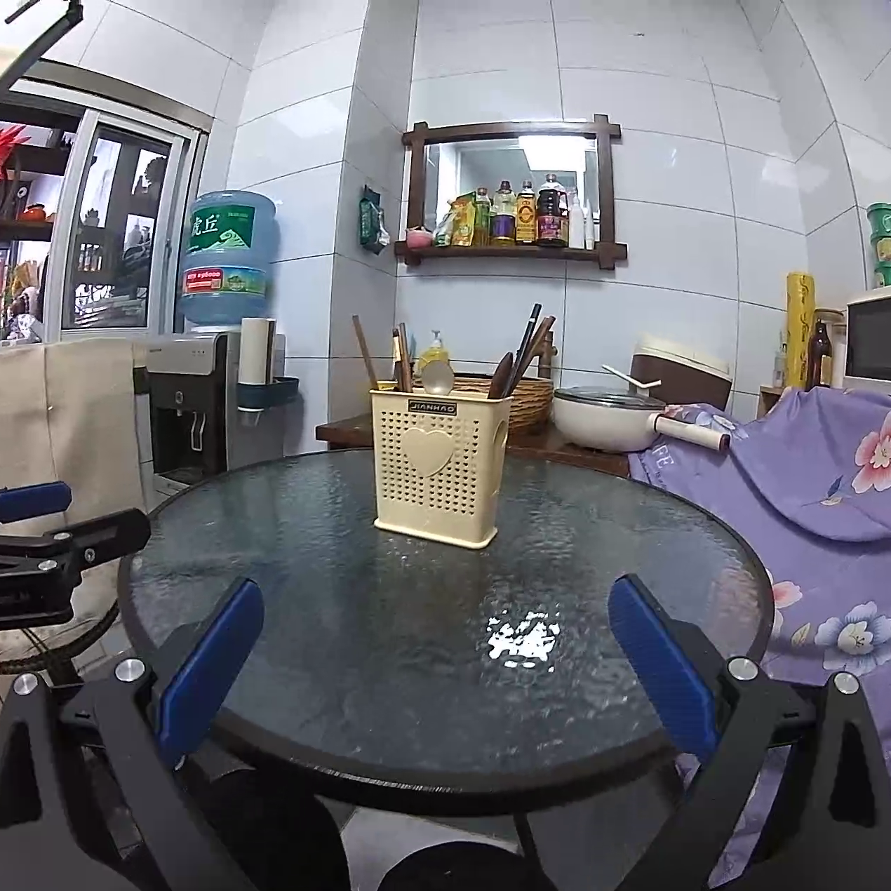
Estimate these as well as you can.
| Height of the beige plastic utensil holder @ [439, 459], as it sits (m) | 0.150 |
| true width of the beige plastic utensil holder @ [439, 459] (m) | 0.138 |
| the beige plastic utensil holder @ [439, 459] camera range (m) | 0.442 |
